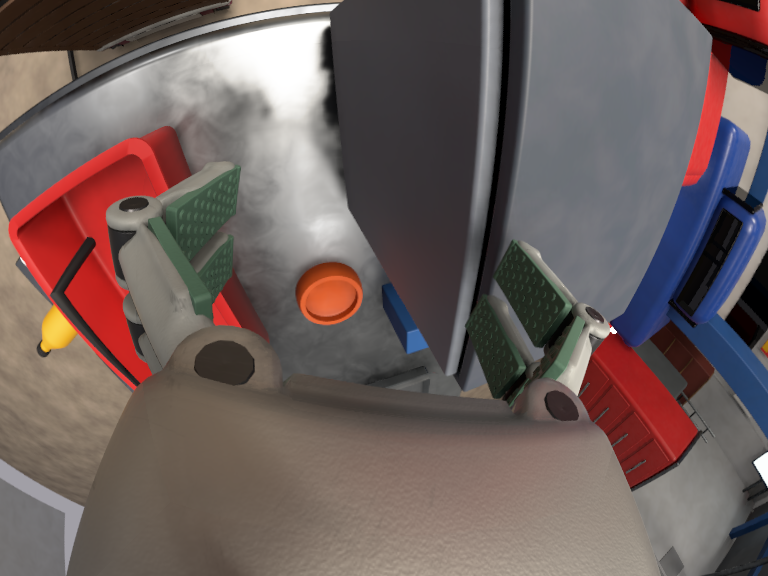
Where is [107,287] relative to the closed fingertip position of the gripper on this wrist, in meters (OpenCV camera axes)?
(-0.434, 0.013, 0.240)

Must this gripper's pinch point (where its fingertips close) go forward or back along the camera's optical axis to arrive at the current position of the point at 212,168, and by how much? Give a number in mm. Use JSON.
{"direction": "back", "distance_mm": 37}

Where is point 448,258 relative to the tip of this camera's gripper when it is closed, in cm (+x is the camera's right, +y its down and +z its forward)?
(4.4, -0.4, 5.4)

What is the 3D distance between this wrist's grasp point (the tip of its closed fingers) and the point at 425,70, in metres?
0.107

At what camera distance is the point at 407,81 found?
16.3 cm

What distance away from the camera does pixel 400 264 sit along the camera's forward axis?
0.911 feet

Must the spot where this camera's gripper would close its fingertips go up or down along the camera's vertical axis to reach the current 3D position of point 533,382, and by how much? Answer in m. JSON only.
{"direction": "down", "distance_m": 0.031}

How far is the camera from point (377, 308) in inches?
25.10

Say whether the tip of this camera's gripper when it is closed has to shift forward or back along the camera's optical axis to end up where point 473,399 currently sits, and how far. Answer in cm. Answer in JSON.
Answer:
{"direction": "back", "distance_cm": 7.8}

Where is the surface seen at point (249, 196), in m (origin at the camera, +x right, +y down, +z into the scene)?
(-0.192, -0.130, 0.410)

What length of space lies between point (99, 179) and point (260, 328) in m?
0.366

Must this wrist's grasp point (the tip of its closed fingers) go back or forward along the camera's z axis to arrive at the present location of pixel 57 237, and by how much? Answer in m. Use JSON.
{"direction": "forward", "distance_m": 0.132}

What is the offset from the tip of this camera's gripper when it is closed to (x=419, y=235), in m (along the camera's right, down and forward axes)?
(0.031, -0.023, 0.089)

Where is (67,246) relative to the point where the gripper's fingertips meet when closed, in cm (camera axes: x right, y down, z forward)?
(-43.7, -4.5, 15.3)

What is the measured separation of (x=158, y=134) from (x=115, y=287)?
28.6 cm

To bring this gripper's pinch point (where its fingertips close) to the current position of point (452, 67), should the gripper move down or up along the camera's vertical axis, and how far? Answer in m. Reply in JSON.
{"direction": "up", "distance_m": 0.087}

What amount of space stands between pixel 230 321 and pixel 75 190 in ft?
1.037

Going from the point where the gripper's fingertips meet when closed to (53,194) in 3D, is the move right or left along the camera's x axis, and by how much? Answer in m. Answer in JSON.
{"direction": "left", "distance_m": 0.337}

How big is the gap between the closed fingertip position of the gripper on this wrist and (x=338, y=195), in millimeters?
359

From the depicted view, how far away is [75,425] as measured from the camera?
163.9 centimetres
